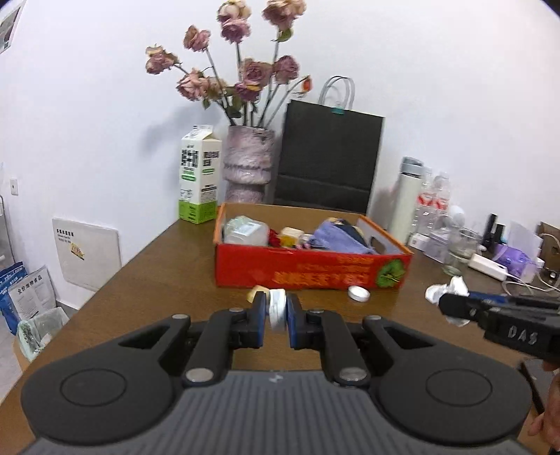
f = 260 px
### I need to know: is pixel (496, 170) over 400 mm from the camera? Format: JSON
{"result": true}

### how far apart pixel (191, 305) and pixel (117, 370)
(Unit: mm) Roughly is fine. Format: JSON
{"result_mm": 289}

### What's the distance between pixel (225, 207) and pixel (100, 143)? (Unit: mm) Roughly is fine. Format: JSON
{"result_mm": 627}

